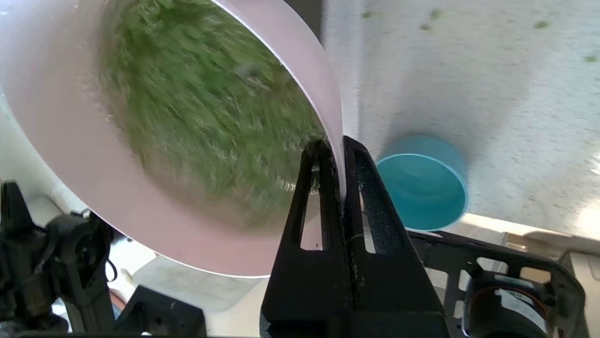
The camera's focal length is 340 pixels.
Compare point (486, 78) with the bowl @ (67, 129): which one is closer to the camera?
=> bowl @ (67, 129)
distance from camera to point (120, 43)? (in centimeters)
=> 16.0
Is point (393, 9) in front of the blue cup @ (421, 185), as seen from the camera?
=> yep
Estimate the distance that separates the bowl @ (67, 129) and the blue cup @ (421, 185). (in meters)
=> 0.363
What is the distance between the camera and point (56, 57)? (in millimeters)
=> 152
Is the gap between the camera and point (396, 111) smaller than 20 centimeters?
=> nope
